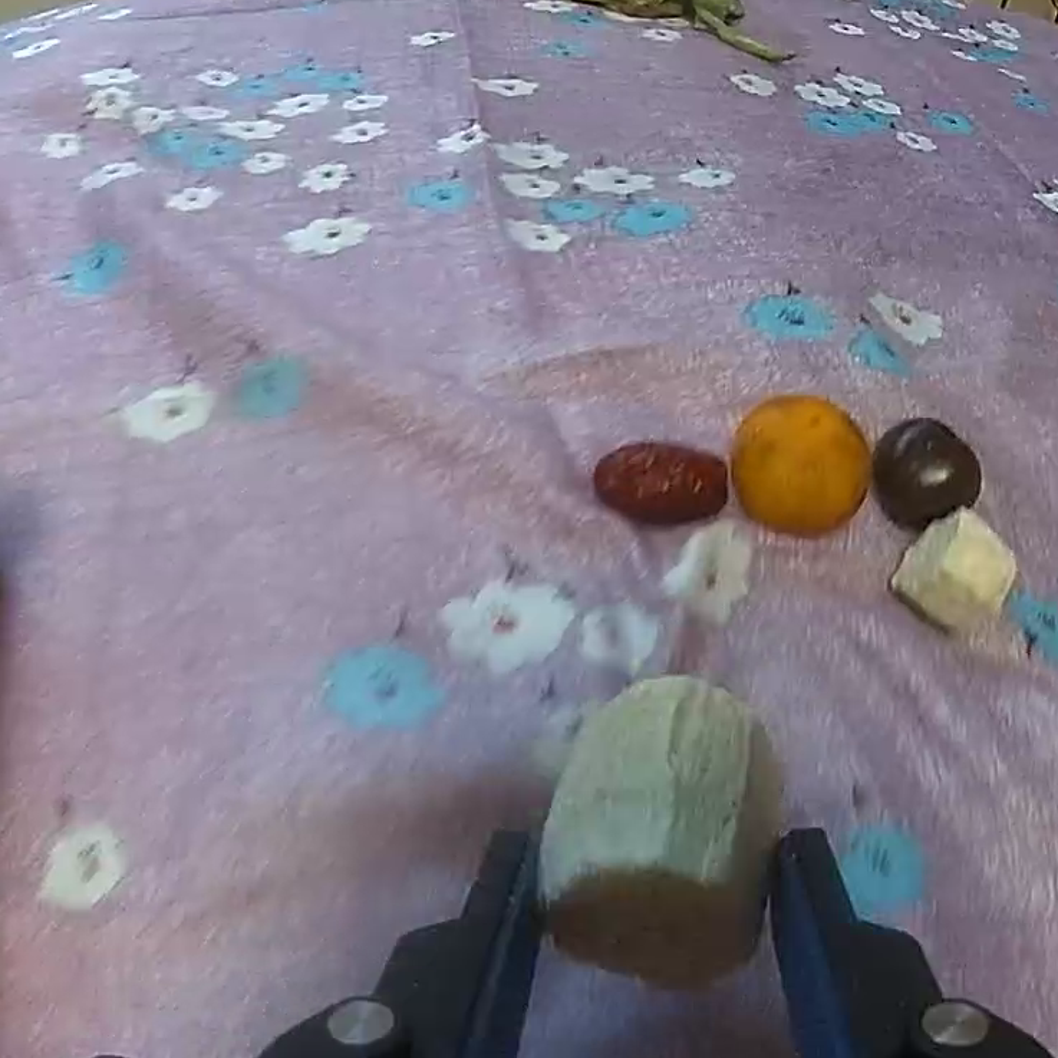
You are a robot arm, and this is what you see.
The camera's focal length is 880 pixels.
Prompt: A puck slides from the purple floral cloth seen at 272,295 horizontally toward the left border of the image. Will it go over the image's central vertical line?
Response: no

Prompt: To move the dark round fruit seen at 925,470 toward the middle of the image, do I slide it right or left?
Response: left

